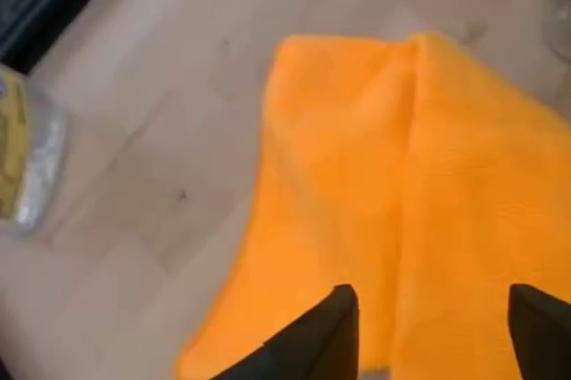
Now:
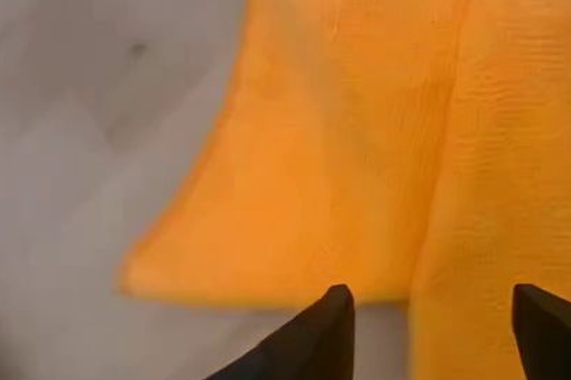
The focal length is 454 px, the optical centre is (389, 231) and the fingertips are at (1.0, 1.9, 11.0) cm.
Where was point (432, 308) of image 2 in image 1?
[405, 371]
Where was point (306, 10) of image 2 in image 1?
[300, 160]
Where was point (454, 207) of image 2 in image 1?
[413, 293]
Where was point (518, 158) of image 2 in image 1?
[455, 254]
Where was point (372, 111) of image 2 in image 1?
[346, 227]
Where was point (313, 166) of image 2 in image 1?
[309, 272]
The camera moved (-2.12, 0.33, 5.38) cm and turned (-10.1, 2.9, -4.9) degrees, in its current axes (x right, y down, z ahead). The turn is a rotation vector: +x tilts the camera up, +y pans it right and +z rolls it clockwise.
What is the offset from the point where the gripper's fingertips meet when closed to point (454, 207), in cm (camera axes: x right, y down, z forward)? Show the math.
In image 1: (413, 293)
Lens distortion: small
Without the rotation = (413, 293) rotated by (10.1, -2.9, 4.9) degrees = (388, 213)
Disparity in x = 388 - 454 = -66 px
Pixels from centre = 388 - 389 = -1 px
Depth = (focal length × move right - pixels from centre × move ahead) / disparity = (454 × (-2.12) - (-1) × 5.38) / (-66) = (-962.48 - (-5.38)) / (-66) = -957.1 / (-66) = 14.5 cm
Right of the camera = (x - centre x) × depth / focal length = (454 - 389) × 14.5 / 454 = 2.1 cm
Down from the camera = (y - centre y) × depth / focal length = (207 - 231) × 14.5 / 454 = -0.8 cm
From the fingertips = (right, down, depth) - fingertips = (2.1, -0.8, 14.5) - (1.0, 1.9, 11.0) = (1.1, -2.7, 3.5) cm
Between the fingers? no
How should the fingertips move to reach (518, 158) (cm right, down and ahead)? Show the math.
In image 1: (455, 254)
Lens distortion: small
Without the rotation = (455, 254) rotated by (10.1, -2.9, 4.9) degrees = (433, 178)
Disparity in x = 433 - 518 = -85 px
Pixels from centre = 433 - 389 = 44 px
Depth = (focal length × move right - pixels from centre × move ahead) / disparity = (454 × (-2.12) - 44 × 5.38) / (-85) = (-962.48 - 236.72) / (-85) = -1199.2 / (-85) = 14.1 cm
Right of the camera = (x - centre x) × depth / focal length = (518 - 389) × 14.1 / 454 = 4.0 cm
Down from the camera = (y - centre y) × depth / focal length = (158 - 231) × 14.1 / 454 = -2.3 cm
From the fingertips = (right, down, depth) - fingertips = (4.0, -2.3, 14.1) - (1.0, 1.9, 11.0) = (3.0, -4.2, 3.1) cm
Between the fingers? no
